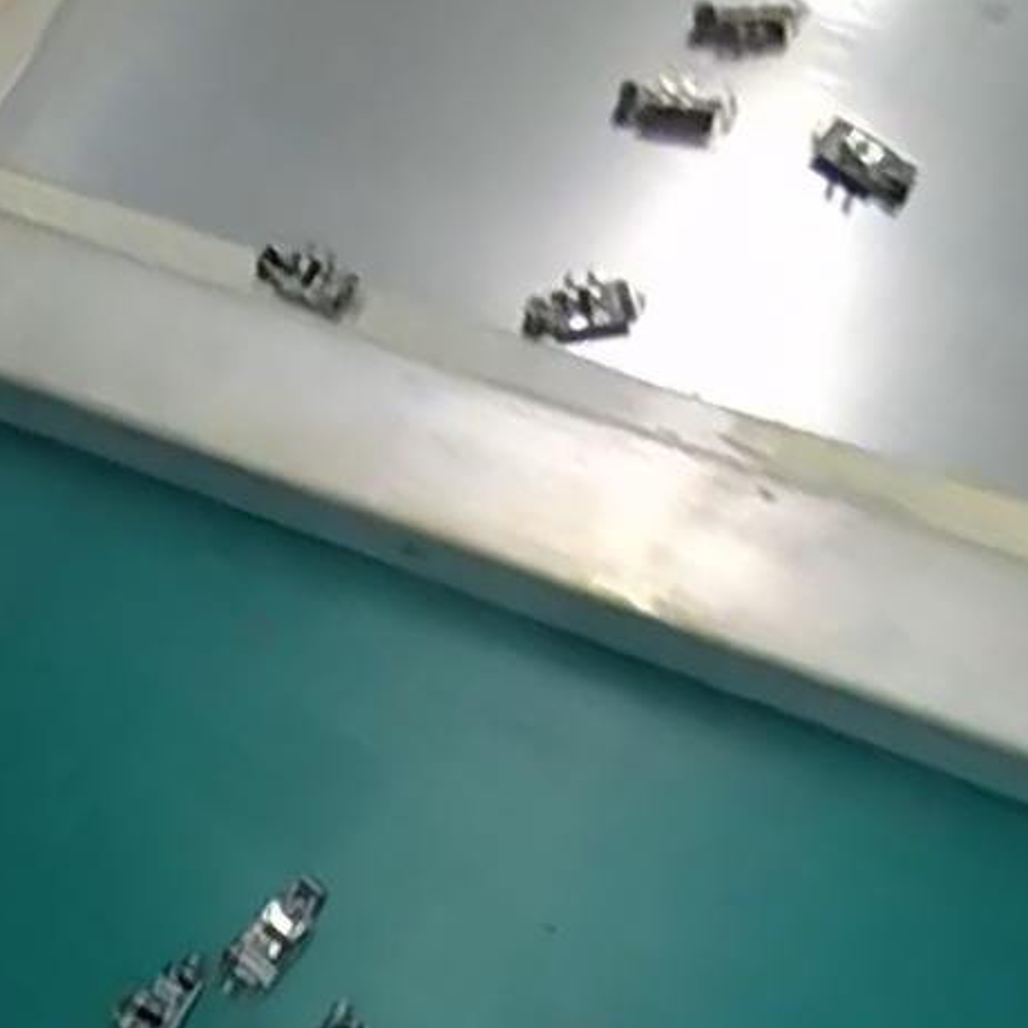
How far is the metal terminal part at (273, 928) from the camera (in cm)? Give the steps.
Endpoints: (318, 883), (229, 990)
Actual span ≈ 2.7 cm
Apparent span = sqrt((318 - 229)^2 + (990 - 883)^2) = 139 px
Focal length ≈ 1480 px
Depth = focal length * actual span / apparent span = 1480 * 2.7 / 139 = 28.7 cm
